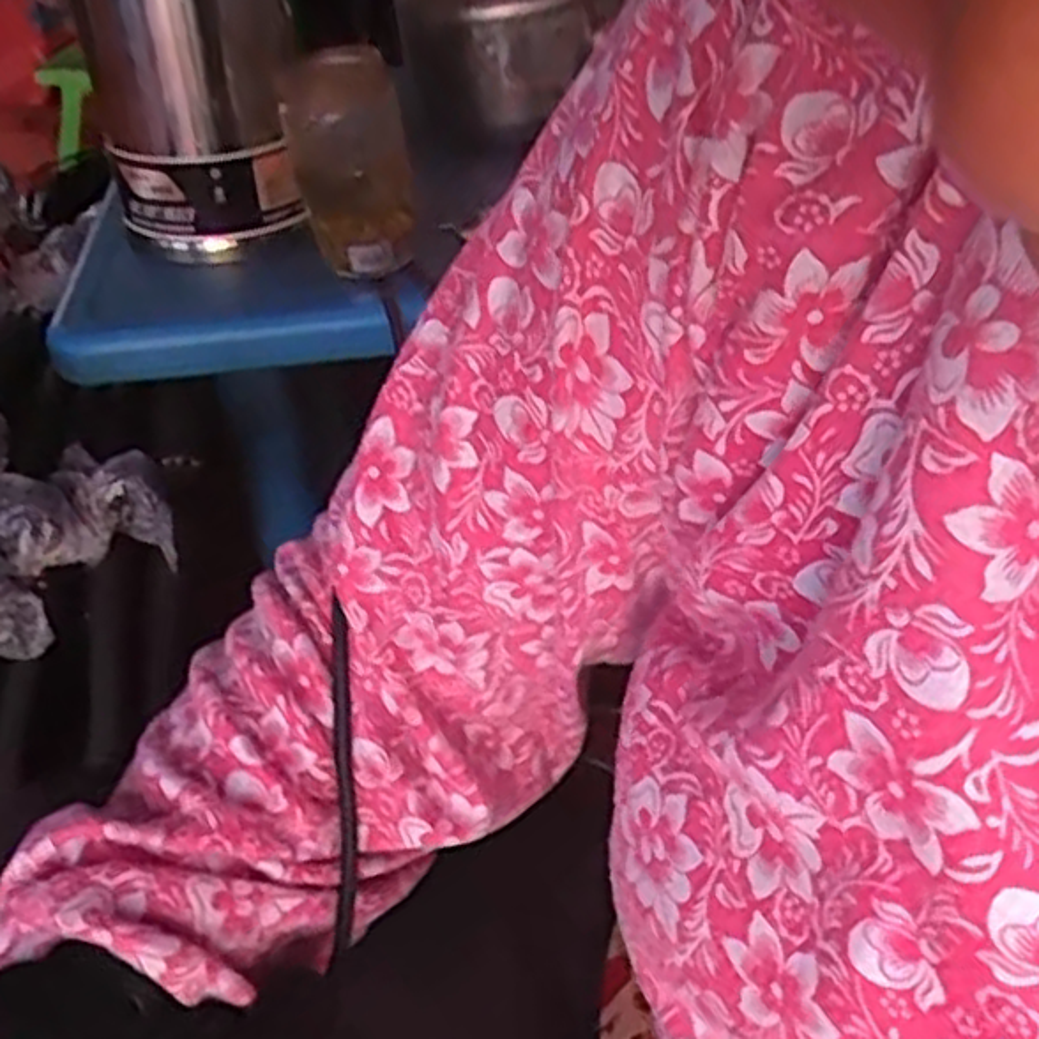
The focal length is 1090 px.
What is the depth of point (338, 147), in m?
0.69
